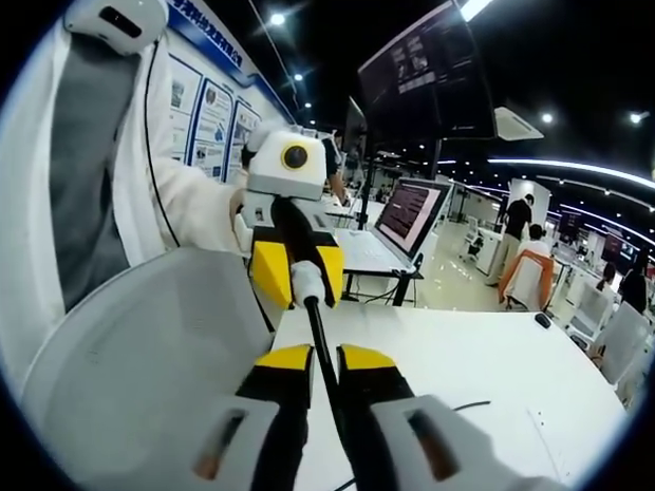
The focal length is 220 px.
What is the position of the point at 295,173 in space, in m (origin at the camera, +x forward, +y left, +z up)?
(0.203, 0.031, 0.069)

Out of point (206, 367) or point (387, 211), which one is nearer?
point (206, 367)

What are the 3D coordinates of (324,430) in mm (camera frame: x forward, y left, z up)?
(251, 4, -280)

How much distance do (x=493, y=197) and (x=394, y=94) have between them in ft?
17.607

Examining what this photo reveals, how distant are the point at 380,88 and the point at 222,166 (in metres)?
2.173

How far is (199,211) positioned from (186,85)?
190.5 cm

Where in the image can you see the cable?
(318, 341)

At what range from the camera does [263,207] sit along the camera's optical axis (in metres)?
0.188

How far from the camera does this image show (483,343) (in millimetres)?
481

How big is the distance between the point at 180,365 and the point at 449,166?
5791mm

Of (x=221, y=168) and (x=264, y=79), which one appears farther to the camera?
(x=264, y=79)

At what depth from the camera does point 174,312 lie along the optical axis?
227 millimetres

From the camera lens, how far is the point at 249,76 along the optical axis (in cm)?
215.8

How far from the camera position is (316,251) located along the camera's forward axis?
0.521 feet

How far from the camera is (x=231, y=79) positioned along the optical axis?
5.994 feet

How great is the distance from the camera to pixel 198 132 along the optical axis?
5.321 feet

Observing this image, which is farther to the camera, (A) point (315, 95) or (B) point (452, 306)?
(A) point (315, 95)

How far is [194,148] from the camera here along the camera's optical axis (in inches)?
65.25
